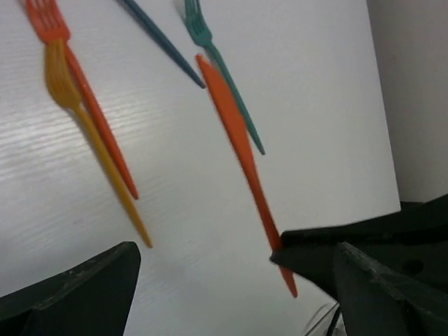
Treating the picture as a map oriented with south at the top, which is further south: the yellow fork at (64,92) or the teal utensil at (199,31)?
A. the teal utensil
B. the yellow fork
A.
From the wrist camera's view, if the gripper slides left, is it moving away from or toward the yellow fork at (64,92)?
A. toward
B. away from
A.
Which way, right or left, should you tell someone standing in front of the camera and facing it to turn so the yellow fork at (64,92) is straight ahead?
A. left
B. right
B.
